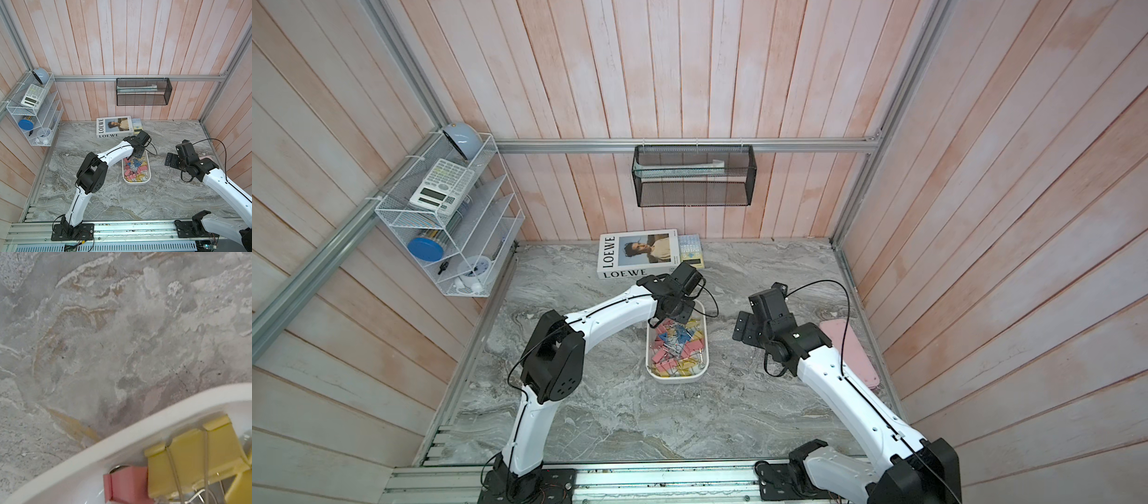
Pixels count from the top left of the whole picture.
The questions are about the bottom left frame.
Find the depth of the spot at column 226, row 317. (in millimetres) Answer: 148
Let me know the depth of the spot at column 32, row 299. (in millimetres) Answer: 182
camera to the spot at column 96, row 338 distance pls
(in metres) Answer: 0.17
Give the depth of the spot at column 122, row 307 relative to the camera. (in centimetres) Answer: 17
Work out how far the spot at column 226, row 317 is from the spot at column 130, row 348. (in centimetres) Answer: 6
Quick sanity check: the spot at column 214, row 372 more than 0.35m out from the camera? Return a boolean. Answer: false
